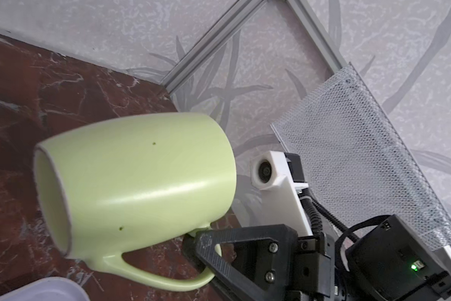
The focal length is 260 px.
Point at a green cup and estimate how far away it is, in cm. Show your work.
Position in the image: (135, 179)
Edges: (134, 116), (134, 280)
Span in pixels = 280 - 116 = 164 px
True span: about 8.9 cm
Depth = focal length * true span / span in pixels = 260 * 8.9 / 164 = 14.1 cm
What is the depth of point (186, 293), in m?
0.389
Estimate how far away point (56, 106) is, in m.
0.361
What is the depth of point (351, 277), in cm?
24.2
